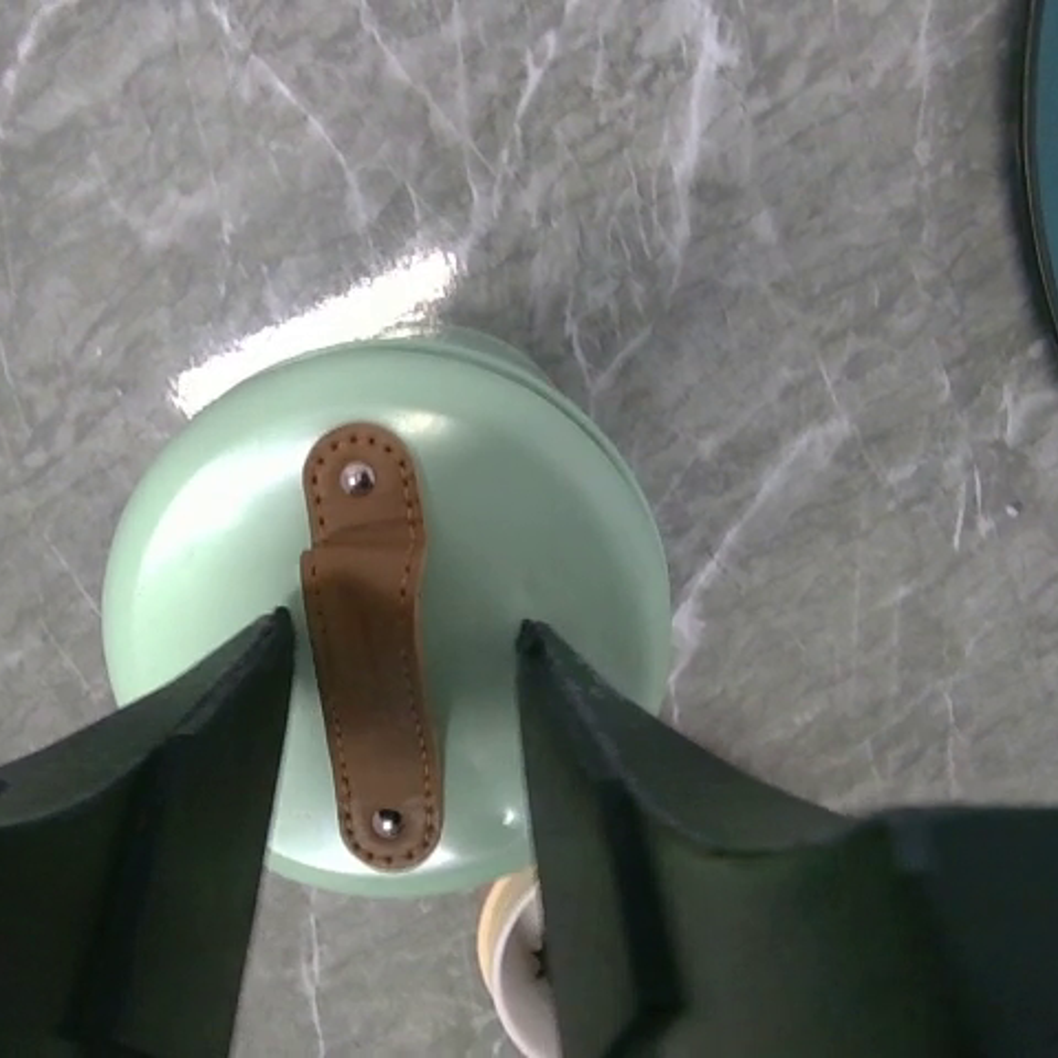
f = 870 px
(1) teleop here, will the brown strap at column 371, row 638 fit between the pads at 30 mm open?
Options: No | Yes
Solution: Yes
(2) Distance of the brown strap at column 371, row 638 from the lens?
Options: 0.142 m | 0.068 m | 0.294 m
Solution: 0.142 m
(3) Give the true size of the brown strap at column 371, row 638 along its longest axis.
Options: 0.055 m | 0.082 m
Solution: 0.082 m
